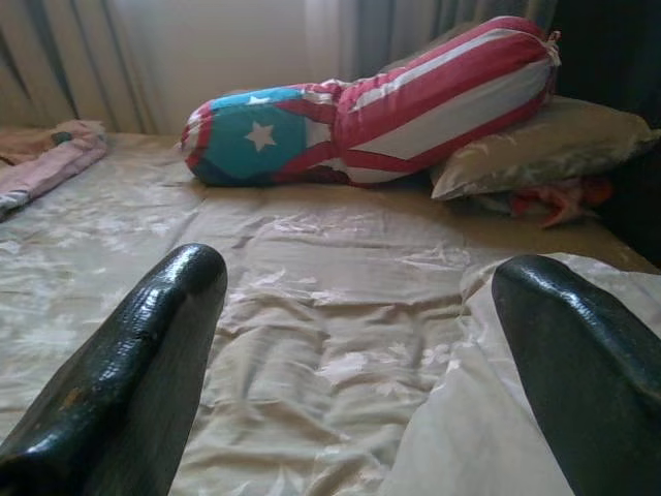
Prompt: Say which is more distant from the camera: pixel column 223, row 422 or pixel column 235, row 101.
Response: That would be pixel column 235, row 101.

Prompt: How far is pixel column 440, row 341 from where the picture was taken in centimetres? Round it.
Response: Approximately 59 cm.

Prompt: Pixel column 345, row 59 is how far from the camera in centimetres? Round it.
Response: Estimated at 113 cm.

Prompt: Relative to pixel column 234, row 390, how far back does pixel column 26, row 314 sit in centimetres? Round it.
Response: About 11 cm further away.

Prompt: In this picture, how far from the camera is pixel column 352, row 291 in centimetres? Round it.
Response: Somewhere near 67 cm.

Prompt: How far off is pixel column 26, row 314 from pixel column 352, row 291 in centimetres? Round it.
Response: 49 cm

